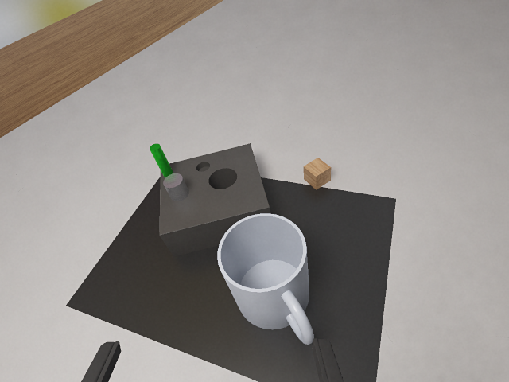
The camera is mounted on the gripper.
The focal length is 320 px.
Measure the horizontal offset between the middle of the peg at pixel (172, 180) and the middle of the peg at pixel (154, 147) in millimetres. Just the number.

43

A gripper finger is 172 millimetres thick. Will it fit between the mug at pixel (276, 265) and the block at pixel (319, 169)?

No

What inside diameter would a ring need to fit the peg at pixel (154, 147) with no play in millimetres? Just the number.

14

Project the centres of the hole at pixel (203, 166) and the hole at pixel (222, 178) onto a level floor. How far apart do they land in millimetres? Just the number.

40

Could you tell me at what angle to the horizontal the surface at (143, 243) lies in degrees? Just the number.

0

